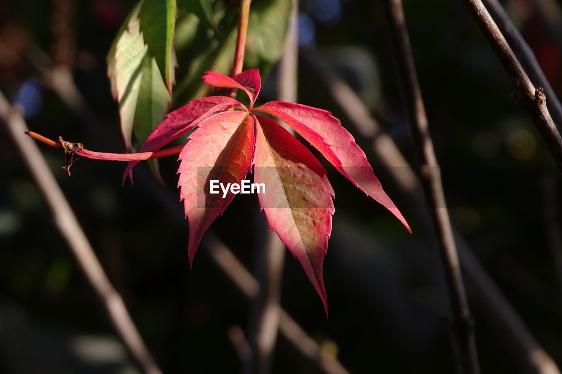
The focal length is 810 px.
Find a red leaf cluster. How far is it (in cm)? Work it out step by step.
Pixel: (271, 164)
Endpoints: (166, 117), (408, 229)
Span in pixels = √((408 − 166)² + (229 − 117)²) = 267 px
True span ≈ 9.9 cm
Distance = focal length × true span ÷ span in pixels = 810 × 9.9 ÷ 267 = 30.0 cm
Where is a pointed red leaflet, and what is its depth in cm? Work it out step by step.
Pixel: (294, 198)
Endpoints: (269, 119), (326, 314)
Span in pixels = √((326 − 269)² + (314 − 119)²) = 203 px
True span ≈ 7.5 cm
Distance = focal length × true span ÷ span in pixels = 810 × 7.5 ÷ 203 = 29.9 cm
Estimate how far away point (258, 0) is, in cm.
39.1
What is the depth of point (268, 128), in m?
0.316
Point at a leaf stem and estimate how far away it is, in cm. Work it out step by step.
Pixel: (109, 155)
Endpoints: (25, 133), (177, 154)
Span in pixels = √((177 − 25)² + (154 − 133)²) = 153 px
True span ≈ 5.4 cm
Distance = focal length × true span ÷ span in pixels = 810 × 5.4 ÷ 153 = 28.6 cm
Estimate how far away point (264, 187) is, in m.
0.297
